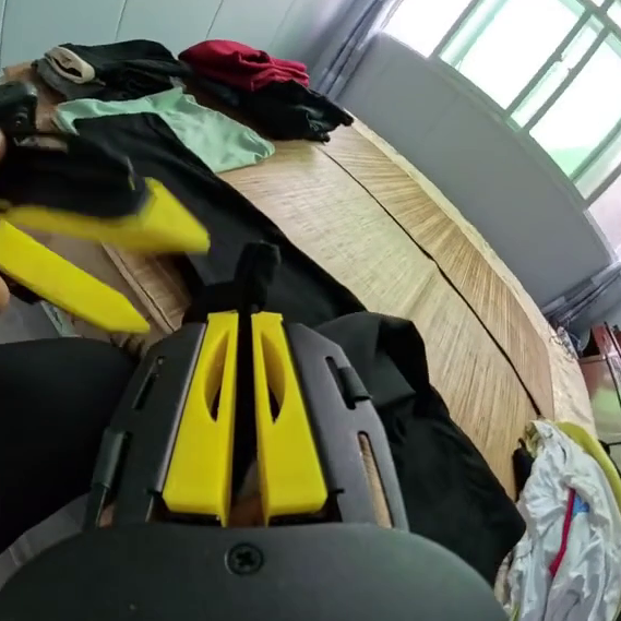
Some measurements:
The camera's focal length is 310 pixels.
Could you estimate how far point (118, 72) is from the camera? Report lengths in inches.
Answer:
18.9 inches
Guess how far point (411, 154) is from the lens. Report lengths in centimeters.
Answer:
227.9 centimeters
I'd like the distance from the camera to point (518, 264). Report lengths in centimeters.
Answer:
213.3 centimeters
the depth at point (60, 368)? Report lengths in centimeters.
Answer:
22.0 centimeters
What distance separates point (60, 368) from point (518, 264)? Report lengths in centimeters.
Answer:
271.6 centimeters
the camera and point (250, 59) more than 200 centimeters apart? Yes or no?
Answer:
no
